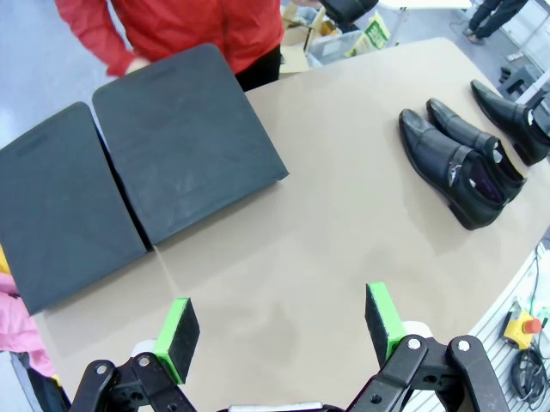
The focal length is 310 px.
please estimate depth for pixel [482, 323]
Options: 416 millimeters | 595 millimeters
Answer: 595 millimeters
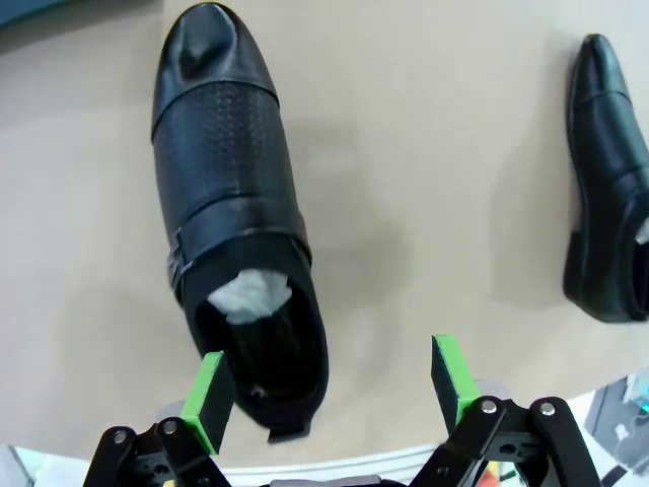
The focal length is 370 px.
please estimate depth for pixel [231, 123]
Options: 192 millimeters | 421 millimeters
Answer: 192 millimeters
